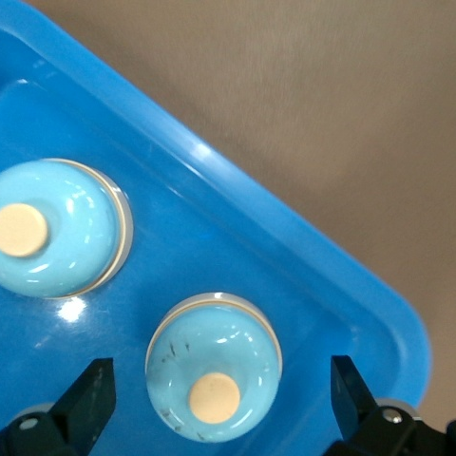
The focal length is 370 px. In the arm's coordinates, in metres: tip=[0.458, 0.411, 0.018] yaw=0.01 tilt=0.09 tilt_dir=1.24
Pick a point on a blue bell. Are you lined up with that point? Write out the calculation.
Blue bell: pixel (214, 378)
Going straight down, the gripper lands at: (223, 363)
Offset right in the image ≈ -0.003 m
Offset up in the image ≈ 0.002 m
Image right, in the arm's axes = (cos(yaw), sin(yaw)) = (cos(0.01), sin(0.01)) = (1.000, 0.010)
Image up, in the arm's axes = (-sin(yaw), cos(yaw)) = (-0.010, 1.000)
Move = offset right * image right + offset up * image up = -0.003 * (1.000, 0.010) + 0.002 * (-0.010, 1.000) = (-0.003, 0.002) m
Target = tip + move = (0.458, 0.411) + (-0.003, 0.002) = (0.455, 0.413) m
Length of the move = sqrt((-0.003)^2 + 0.002^2) = 0.004 m
Lined up (within 0.02 m)? 0.004 < 0.02, so yes
